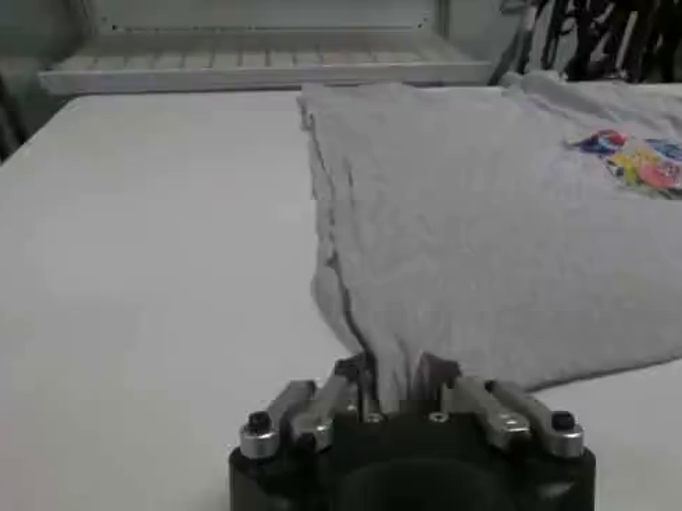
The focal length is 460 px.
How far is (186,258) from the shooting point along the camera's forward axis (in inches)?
11.86

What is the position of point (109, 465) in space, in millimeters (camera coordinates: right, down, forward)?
(-94, 85, 189)

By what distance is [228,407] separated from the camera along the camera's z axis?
212 millimetres

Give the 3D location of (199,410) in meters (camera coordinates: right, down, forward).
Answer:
(-0.064, 0.070, 0.211)

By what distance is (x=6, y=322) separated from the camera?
0.255m

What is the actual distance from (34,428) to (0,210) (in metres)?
0.208

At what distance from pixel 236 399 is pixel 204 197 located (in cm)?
19.2

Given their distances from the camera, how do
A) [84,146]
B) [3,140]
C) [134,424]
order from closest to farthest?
[134,424]
[84,146]
[3,140]

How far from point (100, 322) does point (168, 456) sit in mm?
98

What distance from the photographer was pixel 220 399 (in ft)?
0.707

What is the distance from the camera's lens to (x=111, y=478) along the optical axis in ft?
0.609

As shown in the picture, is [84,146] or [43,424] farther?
[84,146]

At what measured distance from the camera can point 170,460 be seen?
0.191 m

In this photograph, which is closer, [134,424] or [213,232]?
[134,424]

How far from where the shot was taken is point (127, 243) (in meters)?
0.314

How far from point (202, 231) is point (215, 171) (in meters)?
0.090

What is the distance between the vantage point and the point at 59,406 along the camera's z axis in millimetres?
213

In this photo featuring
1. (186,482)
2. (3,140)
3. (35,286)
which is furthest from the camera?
(3,140)

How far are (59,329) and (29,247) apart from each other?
0.293ft

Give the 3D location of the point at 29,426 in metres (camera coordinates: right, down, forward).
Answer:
(-0.135, 0.074, 0.205)

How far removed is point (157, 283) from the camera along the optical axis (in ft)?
0.922

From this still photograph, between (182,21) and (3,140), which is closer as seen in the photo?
(3,140)

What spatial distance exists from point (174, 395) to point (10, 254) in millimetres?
170
